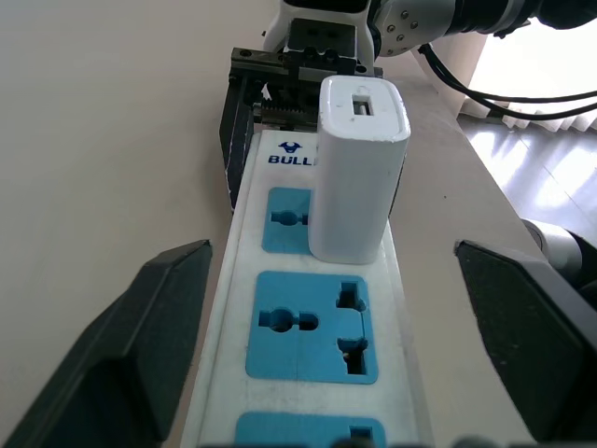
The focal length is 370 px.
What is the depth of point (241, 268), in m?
0.105
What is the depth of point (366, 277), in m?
0.103
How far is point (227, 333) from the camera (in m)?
0.088
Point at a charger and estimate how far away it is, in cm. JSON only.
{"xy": [359, 168], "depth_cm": 8.7}
